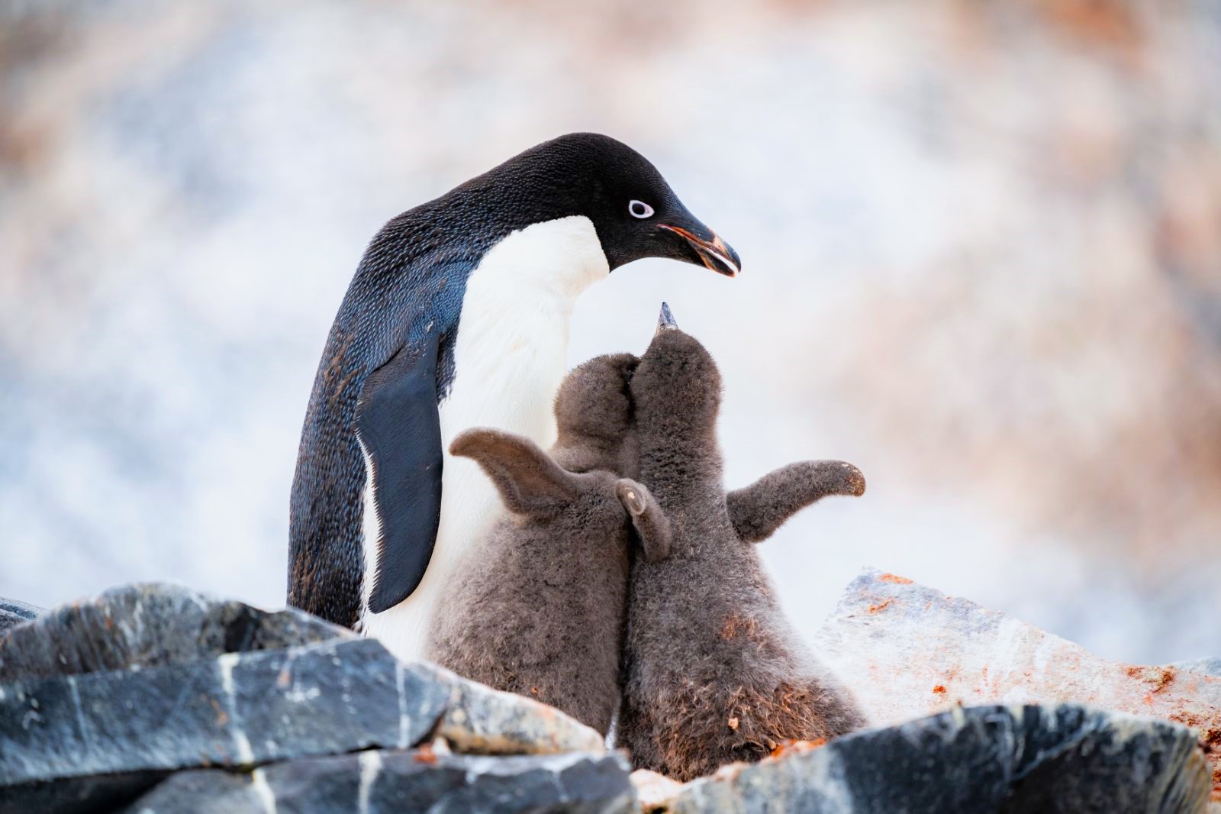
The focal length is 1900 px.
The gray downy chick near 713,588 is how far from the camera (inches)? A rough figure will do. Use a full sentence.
The depth of the gray downy chick near 713,588 is 58 in.
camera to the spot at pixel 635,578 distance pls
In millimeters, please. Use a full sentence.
The camera is separated from the spot at pixel 635,578 by 1504 mm.
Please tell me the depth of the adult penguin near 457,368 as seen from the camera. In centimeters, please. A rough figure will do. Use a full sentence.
The camera sees the adult penguin near 457,368 at a depth of 180 cm.
